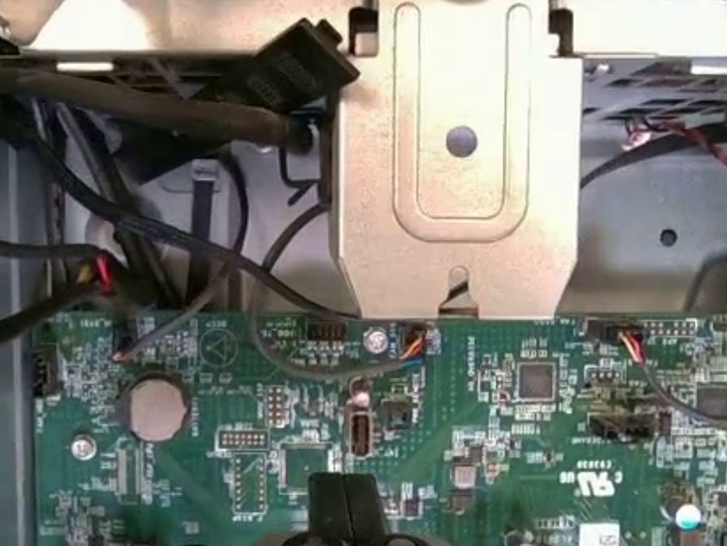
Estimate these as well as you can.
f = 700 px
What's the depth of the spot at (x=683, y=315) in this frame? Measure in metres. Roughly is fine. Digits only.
0.24
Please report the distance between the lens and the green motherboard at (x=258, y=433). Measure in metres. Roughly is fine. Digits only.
0.22
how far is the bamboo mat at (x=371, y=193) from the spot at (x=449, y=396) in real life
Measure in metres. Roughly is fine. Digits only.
Bamboo mat not visible
